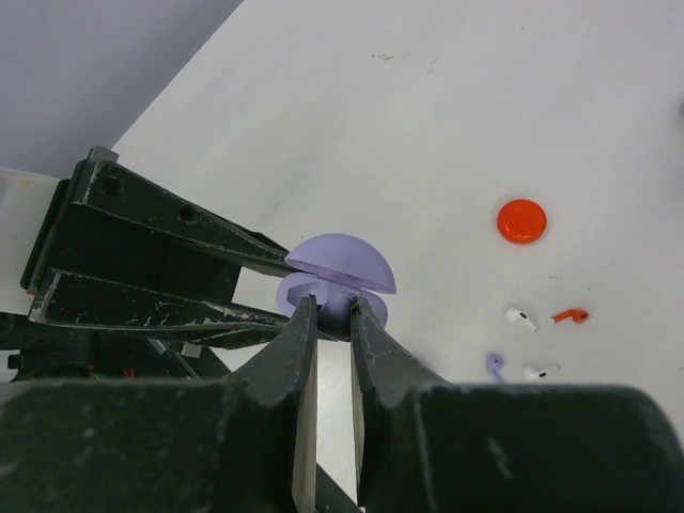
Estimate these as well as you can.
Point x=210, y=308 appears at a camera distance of 18 cm.
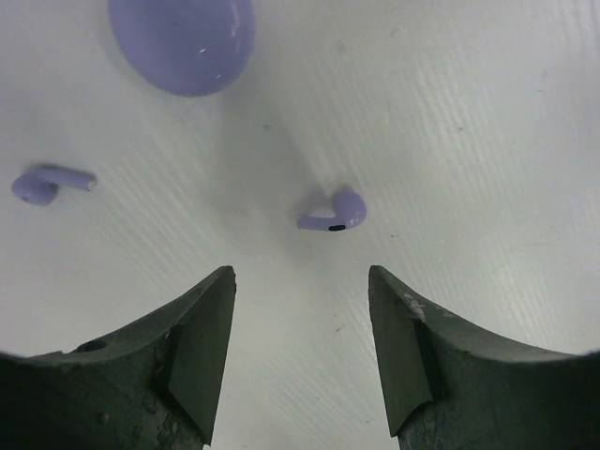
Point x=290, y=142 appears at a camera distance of 16 cm.
